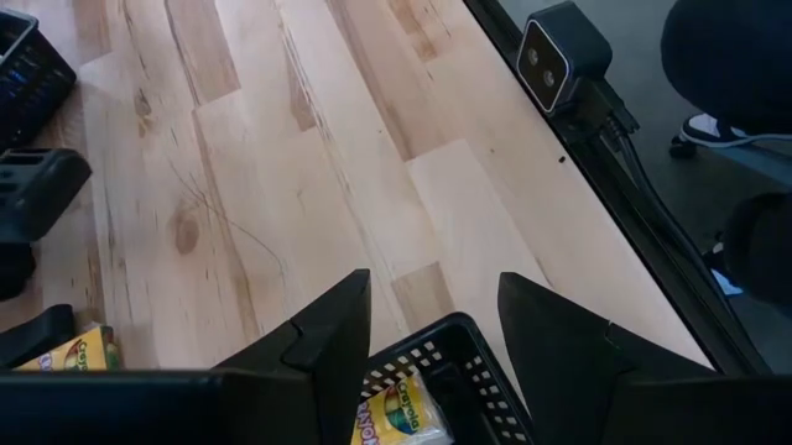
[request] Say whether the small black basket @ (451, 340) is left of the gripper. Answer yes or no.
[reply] No
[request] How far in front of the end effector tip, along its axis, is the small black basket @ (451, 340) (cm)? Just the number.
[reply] 6.0
